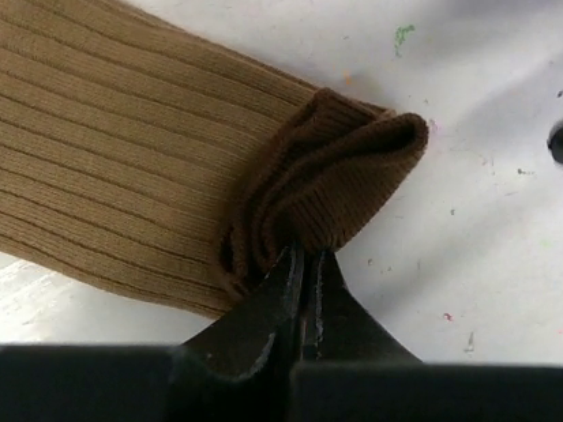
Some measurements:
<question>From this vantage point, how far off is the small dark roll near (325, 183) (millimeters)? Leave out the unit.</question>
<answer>141</answer>
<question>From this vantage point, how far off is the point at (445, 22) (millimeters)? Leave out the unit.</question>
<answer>162</answer>
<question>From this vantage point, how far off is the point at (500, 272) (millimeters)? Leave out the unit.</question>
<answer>182</answer>
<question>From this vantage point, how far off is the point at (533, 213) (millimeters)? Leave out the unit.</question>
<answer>182</answer>
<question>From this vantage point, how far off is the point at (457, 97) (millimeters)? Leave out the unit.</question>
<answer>167</answer>
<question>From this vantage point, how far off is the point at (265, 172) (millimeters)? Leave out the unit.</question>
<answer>144</answer>
